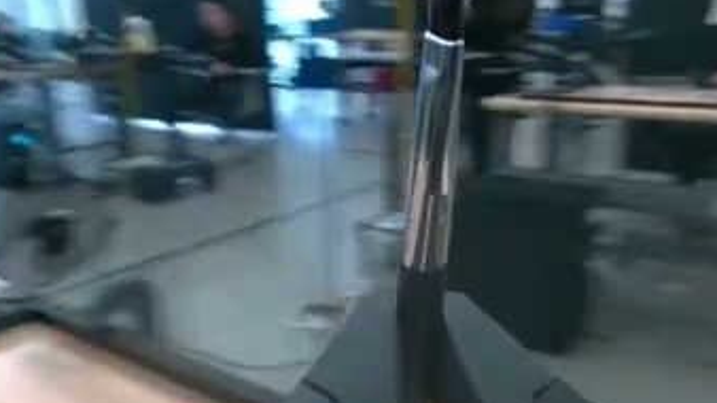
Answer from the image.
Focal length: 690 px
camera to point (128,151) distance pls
The depth is 473.4 centimeters.
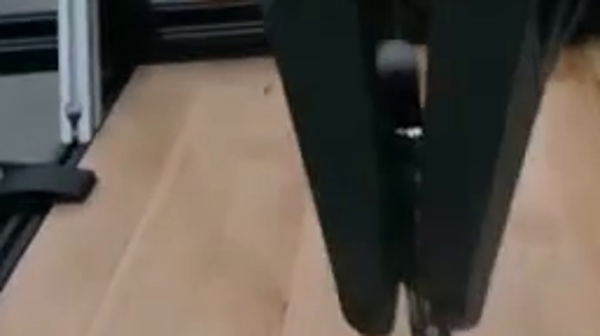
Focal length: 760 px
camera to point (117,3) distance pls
The depth is 58.1 centimeters.
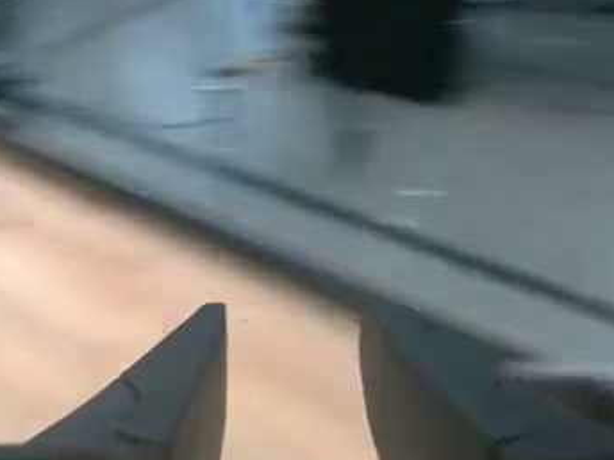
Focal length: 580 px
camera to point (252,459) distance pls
The depth is 30.4 centimeters.
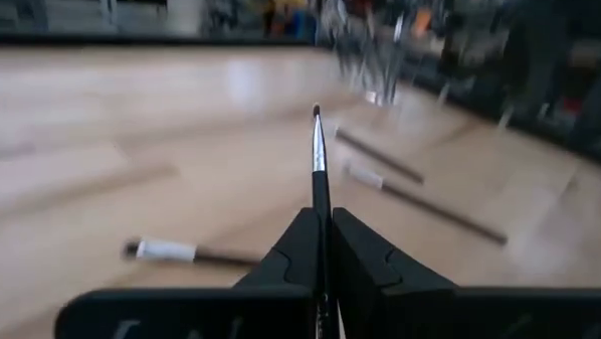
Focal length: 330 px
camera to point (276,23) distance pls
The depth is 310.8 centimeters.
